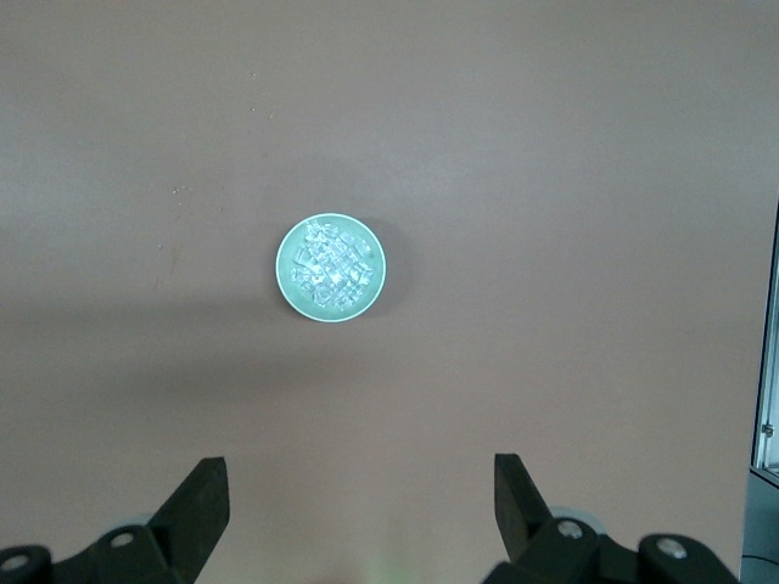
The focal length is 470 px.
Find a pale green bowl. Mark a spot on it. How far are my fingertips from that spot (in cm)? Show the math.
Where the fingertips would meet: pixel (361, 465), depth ≈ 16.4 cm
Pale green bowl: pixel (301, 301), depth ≈ 60.5 cm
Ahead = object depth − fingertip depth = 60.5 − 16.4 = 44.1 cm
Right of the fingertips ≈ -10.6 cm
Down from the fingertips ≈ -5.1 cm
Straight-line distance = √(ahead² + right² + down²) = √(44.1² + (-10.6)² + (-5.1)²) = 45.6 cm
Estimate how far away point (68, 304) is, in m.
0.610
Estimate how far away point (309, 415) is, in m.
0.661
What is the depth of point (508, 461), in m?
0.139
